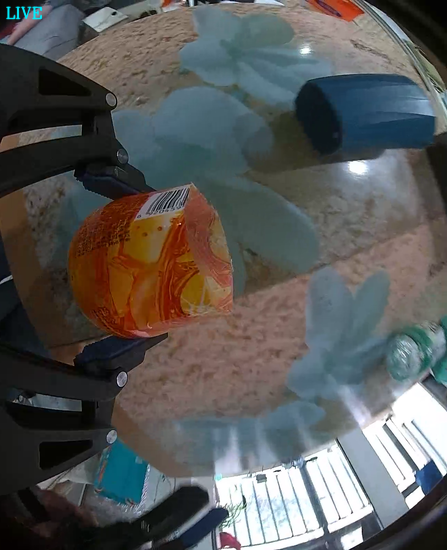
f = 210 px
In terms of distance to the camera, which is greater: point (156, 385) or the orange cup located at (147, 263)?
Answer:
point (156, 385)
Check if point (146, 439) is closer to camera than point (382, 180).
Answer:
no
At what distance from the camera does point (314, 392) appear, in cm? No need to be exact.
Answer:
19 cm
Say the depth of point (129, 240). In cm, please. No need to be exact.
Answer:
6 cm
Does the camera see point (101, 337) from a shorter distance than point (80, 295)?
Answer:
no
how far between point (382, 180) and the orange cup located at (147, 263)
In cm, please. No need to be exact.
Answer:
21 cm
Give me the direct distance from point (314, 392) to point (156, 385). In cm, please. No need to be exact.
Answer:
17 cm
